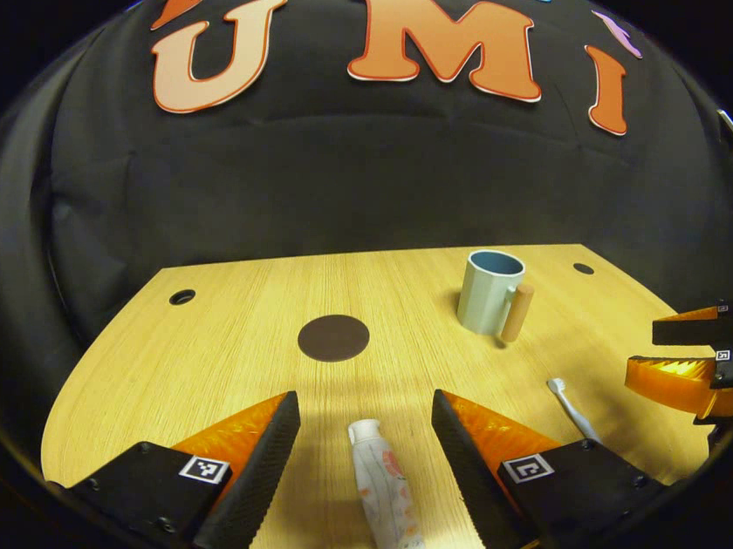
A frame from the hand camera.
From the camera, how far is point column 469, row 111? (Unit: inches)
Approximately 18.8 inches.
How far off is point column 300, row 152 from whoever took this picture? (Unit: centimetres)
51.4 centimetres or so.
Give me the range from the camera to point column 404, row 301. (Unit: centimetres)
Roughly 38.8 centimetres from the viewpoint.
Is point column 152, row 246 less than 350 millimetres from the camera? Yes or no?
no
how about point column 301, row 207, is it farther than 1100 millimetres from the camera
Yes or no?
no
